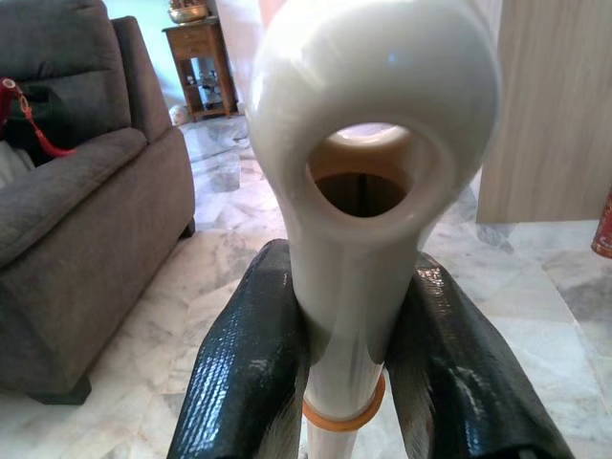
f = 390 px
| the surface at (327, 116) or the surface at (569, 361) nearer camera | the surface at (327, 116) |
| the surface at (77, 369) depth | 95.2 centimetres |
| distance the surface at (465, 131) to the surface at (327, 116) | 2.5 centimetres |
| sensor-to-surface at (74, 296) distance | 91.8 centimetres |
